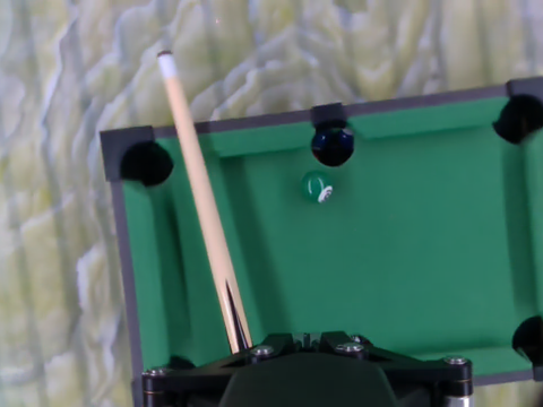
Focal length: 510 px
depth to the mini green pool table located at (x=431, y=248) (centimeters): 39.8
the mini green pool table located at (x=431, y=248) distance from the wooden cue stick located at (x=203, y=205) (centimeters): 18.1
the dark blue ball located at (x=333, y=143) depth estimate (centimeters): 39.7
